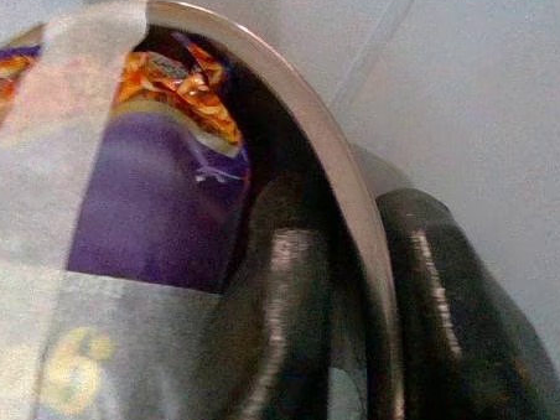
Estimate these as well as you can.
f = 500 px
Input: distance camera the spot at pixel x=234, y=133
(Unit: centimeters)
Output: 10.9
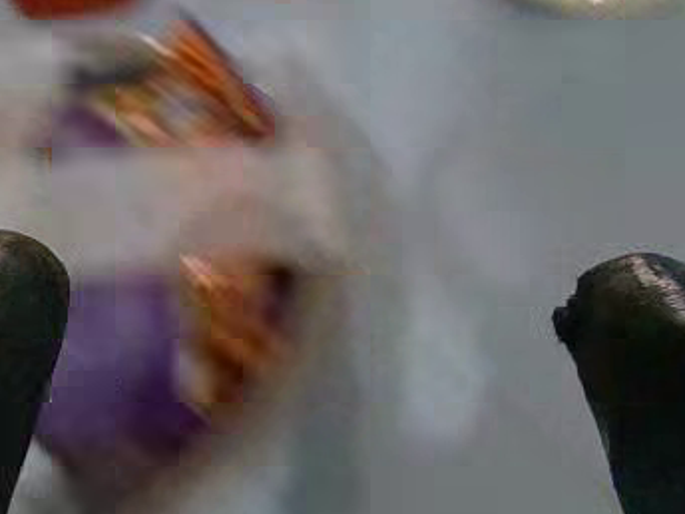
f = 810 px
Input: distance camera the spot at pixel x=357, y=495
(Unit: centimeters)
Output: 14.2
